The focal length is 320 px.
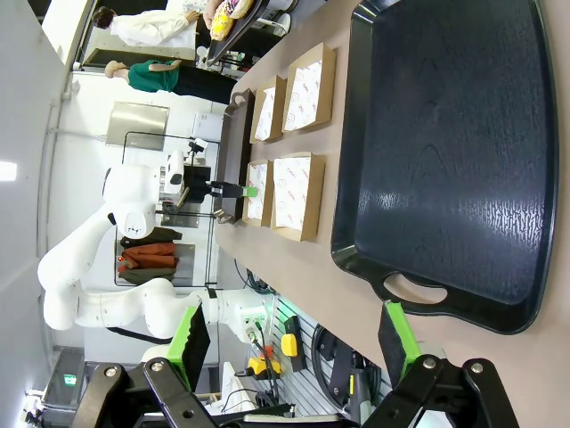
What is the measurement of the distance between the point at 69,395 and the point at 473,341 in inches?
170.75

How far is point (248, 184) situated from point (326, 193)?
0.36m

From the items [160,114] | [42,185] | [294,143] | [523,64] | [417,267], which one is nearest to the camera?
[523,64]

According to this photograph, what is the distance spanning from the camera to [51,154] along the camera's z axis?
3152mm

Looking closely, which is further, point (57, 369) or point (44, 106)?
point (57, 369)

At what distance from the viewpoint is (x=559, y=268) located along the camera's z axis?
183 millimetres

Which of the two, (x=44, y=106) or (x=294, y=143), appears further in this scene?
(x=44, y=106)

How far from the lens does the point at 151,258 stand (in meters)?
3.73

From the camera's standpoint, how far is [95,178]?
137.27 inches

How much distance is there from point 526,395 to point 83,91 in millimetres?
4530

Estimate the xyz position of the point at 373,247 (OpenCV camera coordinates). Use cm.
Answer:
(10.9, 3.3, 39.1)

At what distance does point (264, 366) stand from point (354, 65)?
0.85 m

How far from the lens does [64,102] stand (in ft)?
10.55

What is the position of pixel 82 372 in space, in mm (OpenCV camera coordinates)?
(-2757, 2045, 3426)

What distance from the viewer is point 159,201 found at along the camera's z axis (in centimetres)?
66.5

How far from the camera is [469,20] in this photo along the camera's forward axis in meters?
0.25

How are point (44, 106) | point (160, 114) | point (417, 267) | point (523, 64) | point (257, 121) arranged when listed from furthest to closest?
point (160, 114), point (44, 106), point (257, 121), point (417, 267), point (523, 64)

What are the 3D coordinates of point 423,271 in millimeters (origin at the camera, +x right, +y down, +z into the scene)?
(144, 53, 315)

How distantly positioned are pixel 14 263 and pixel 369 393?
11.490 feet

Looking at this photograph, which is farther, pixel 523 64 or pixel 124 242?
pixel 124 242

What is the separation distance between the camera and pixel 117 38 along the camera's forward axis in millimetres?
3457

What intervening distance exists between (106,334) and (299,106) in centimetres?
440.6

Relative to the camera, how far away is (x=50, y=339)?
3372mm
